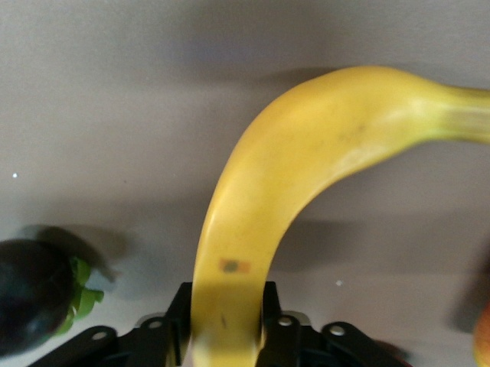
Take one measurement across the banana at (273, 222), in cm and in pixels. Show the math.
Actual size ≈ 12.7 cm
Edge pixels: (192, 300), (426, 79)
Size in pixels = √((426 - 192)² + (300 - 79)²) = 322 px
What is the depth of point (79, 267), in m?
0.179
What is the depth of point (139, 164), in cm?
15.1
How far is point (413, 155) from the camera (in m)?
0.135
